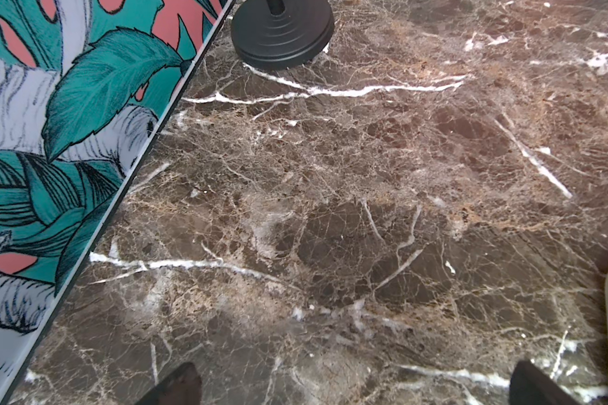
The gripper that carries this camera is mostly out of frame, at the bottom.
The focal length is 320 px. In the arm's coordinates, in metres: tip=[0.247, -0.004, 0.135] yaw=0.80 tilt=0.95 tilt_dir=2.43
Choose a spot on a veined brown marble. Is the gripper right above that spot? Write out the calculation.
Veined brown marble: pixel (381, 214)
Where the gripper would land: (364, 378)
Error right in the picture ≈ 0.016 m
Error up in the picture ≈ 0.108 m
Picture right, in the arm's axes = (cos(yaw), sin(yaw)) = (cos(0.80), sin(0.80)) = (0.697, 0.717)
Picture up, in the arm's axes = (-sin(yaw), cos(yaw)) = (-0.717, 0.697)
Move = error right * picture right + error up * picture up = 0.016 * (0.697, 0.717) + 0.108 * (-0.717, 0.697) = (-0.066, 0.087) m
New position = tip + move = (0.247, -0.004) + (-0.066, 0.087) = (0.181, 0.083) m
Length of the move = sqrt((-0.066)^2 + 0.087^2) = 0.109 m
Lined up (within 0.02 m)? 0.109 >= 0.02, so no
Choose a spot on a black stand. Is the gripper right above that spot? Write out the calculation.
Black stand: pixel (284, 28)
Where the gripper would land: (364, 378)
Error right in the picture ≈ -0.075 m
Error up in the picture ≈ 0.301 m
Picture right, in the arm's axes = (cos(yaw), sin(yaw)) = (cos(0.80), sin(0.80)) = (0.697, 0.717)
Picture up, in the arm's axes = (-sin(yaw), cos(yaw)) = (-0.717, 0.697)
Move = error right * picture right + error up * picture up = -0.075 * (0.697, 0.717) + 0.301 * (-0.717, 0.697) = (-0.268, 0.156) m
New position = tip + move = (0.247, -0.004) + (-0.268, 0.156) = (-0.021, 0.152) m
Length of the move = sqrt((-0.268)^2 + 0.156^2) = 0.310 m
Lined up (within 0.02 m)? 0.310 >= 0.02, so no
